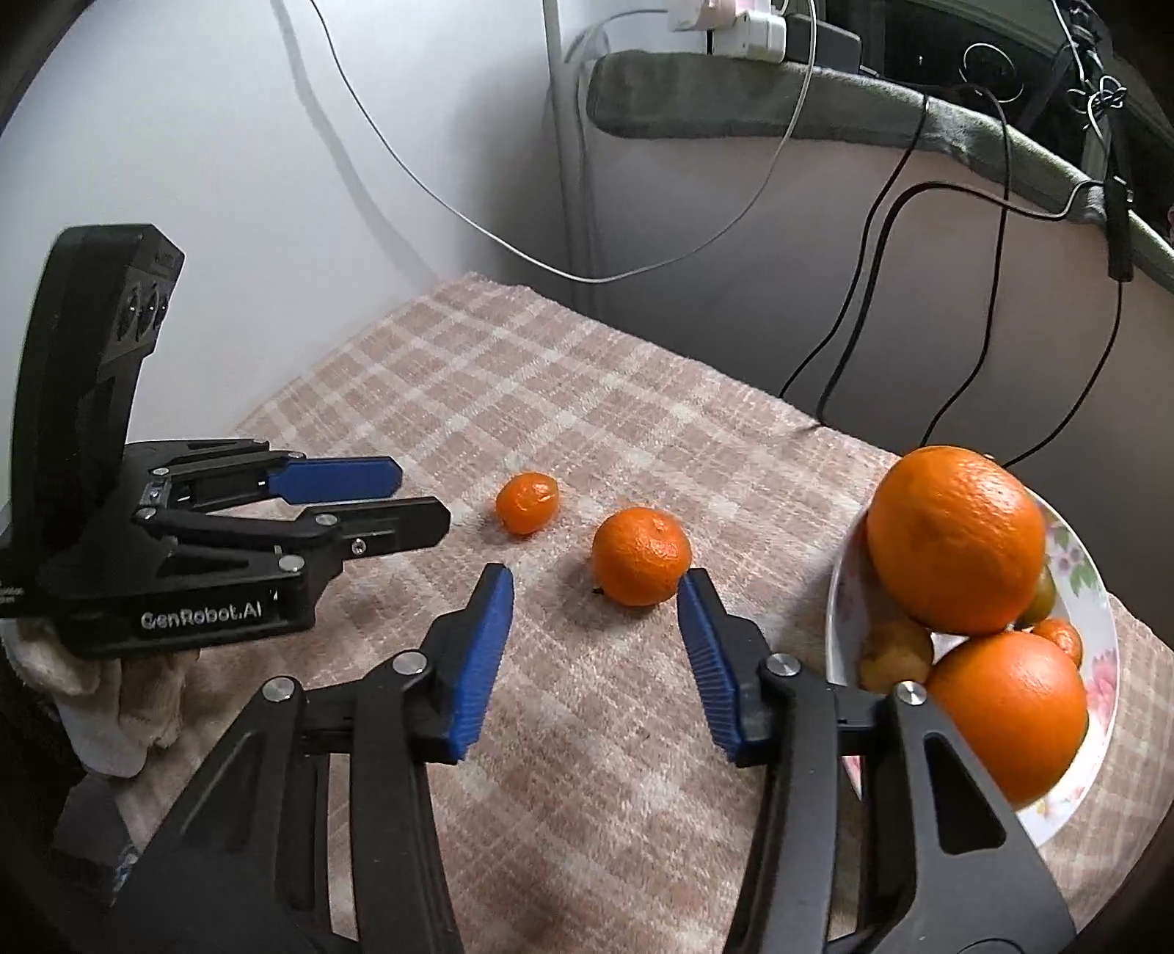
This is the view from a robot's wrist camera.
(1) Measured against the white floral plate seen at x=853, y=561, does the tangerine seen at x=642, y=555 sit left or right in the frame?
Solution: left
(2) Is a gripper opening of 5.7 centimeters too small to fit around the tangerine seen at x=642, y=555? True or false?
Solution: false
